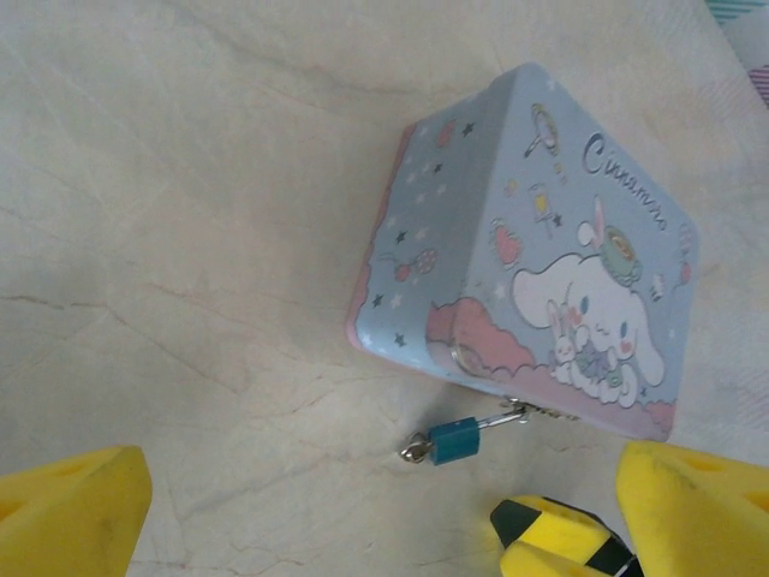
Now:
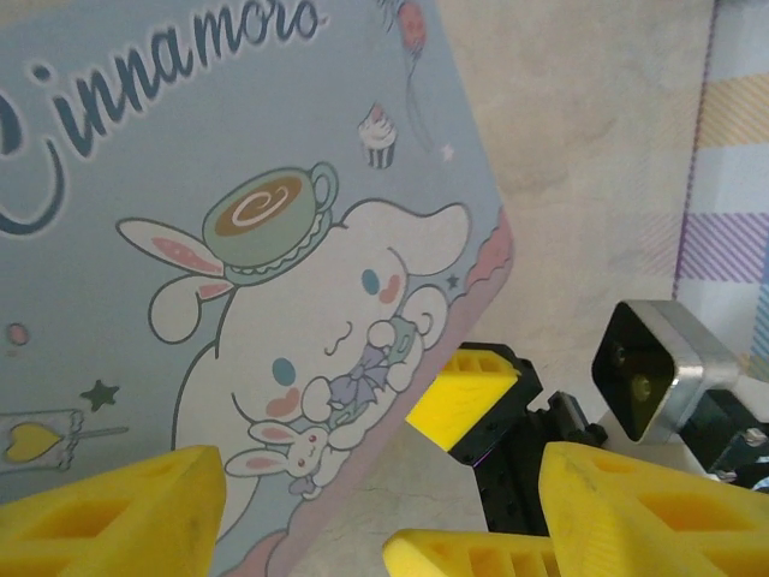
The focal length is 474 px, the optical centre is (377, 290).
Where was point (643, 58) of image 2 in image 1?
[742, 222]
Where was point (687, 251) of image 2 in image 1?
out of view
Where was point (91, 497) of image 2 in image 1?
on the gripper
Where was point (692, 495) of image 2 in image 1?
on the gripper
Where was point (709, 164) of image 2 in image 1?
out of view
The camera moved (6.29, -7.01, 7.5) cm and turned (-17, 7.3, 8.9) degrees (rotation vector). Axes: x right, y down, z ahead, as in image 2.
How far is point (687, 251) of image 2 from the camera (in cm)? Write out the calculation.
Match in image 1: out of view, so can't triangulate
Depth by eye ≈ 63.1 cm
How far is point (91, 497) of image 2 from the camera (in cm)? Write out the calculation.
Match in image 1: it moves with the camera, so can't triangulate
Depth by eye ≈ 7.0 cm
